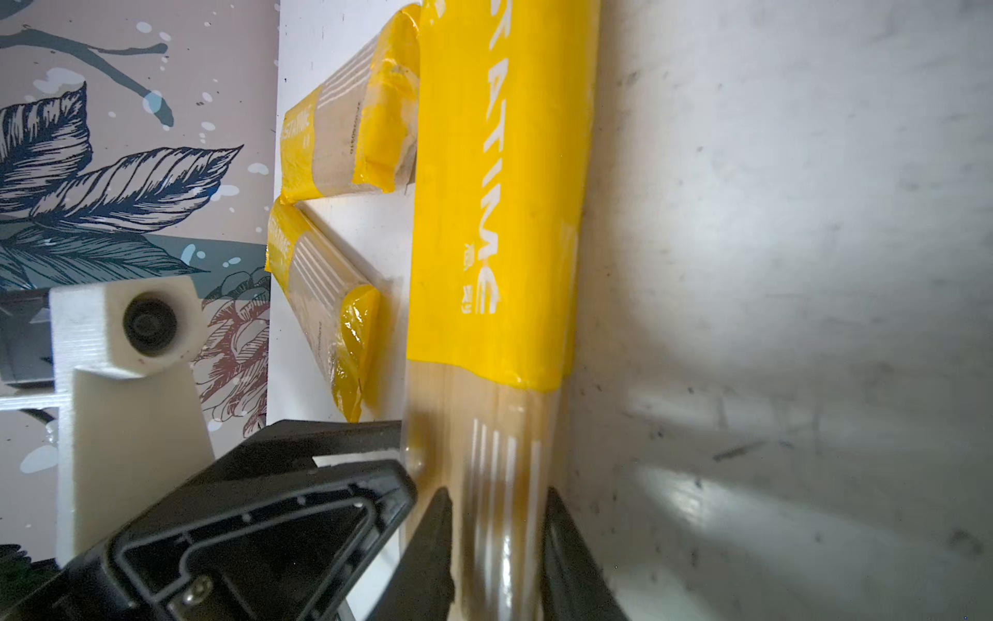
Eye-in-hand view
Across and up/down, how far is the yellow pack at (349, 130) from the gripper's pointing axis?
7.8 centimeters to the left; 8.2 centimeters up

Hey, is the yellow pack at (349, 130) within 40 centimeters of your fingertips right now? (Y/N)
Y

